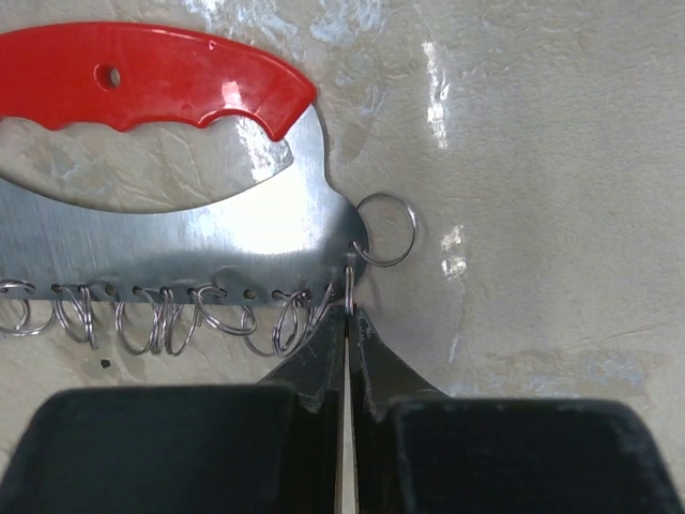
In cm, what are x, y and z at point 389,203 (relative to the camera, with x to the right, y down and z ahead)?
(1.2, -1.9, 13.6)

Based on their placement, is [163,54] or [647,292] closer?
[163,54]

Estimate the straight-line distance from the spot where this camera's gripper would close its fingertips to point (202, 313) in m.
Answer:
0.053

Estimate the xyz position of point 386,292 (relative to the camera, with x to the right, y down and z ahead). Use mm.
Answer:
(13, 10, 148)

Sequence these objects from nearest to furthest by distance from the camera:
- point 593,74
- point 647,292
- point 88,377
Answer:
point 593,74
point 647,292
point 88,377

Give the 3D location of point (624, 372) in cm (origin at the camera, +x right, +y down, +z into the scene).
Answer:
(10.2, 4.1, 15.5)

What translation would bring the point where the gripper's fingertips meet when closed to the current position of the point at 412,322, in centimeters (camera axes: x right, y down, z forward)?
(2.4, 0.3, 0.3)

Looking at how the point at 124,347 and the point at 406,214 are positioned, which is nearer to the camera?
the point at 406,214

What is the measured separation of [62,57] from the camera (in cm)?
12.0

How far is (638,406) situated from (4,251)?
0.794 ft

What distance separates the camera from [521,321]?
5.90 inches

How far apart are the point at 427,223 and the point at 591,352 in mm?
80

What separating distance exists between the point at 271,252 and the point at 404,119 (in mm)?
61

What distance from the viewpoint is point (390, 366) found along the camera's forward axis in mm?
90

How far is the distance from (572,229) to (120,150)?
0.148 m

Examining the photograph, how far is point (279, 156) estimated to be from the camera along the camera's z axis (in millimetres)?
132

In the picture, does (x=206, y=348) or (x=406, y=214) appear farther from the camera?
(x=206, y=348)

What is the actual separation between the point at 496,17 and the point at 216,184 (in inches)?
3.78

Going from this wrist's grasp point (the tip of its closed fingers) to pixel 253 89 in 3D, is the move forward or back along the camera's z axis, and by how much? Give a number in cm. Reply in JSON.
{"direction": "back", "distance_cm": 2.8}

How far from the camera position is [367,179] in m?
0.133

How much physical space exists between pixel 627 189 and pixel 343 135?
3.56 inches

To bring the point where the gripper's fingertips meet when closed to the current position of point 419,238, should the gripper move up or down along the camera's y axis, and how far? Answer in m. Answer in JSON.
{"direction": "up", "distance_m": 0.026}

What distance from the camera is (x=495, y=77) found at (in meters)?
0.120

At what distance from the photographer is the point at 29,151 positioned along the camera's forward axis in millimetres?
136

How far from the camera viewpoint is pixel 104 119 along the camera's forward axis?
0.417 feet

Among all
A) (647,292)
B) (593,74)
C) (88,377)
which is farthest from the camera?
(88,377)

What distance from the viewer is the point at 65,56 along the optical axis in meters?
0.120
